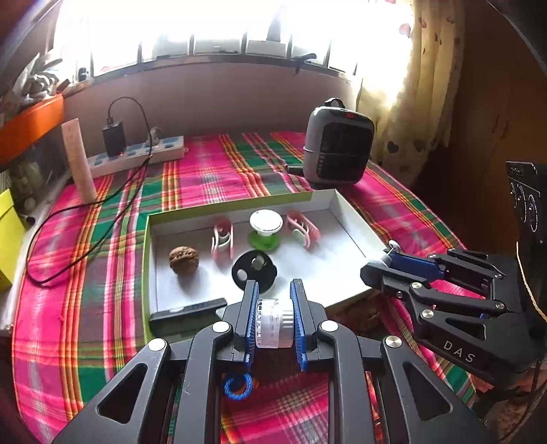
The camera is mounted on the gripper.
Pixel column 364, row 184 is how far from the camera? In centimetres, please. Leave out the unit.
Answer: 38.7
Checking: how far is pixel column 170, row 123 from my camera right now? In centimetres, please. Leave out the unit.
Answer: 45.2
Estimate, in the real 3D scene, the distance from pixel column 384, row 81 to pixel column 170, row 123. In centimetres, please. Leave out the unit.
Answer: 71.2
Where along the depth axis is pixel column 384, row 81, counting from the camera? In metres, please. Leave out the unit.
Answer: 0.526
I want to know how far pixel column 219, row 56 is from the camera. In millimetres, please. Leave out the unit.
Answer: 391
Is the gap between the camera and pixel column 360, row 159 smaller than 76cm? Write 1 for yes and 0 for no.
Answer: 1
